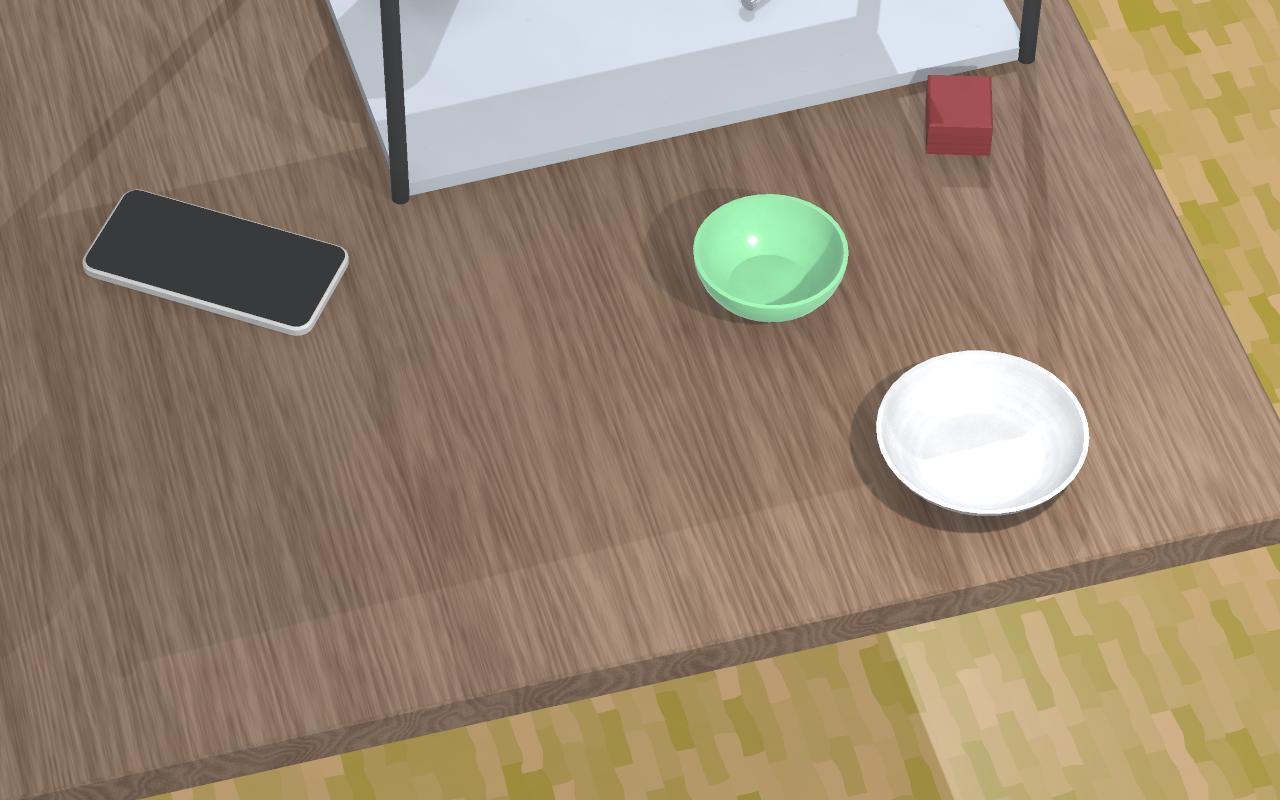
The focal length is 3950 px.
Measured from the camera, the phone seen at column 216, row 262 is 2.5 meters away.
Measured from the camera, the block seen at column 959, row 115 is 2.6 meters away.
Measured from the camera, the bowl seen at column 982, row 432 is 2.4 meters away.
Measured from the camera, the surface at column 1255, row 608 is 3.1 meters away.
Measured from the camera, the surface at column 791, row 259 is 2.5 meters away.
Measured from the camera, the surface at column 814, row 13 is 2.7 meters away.
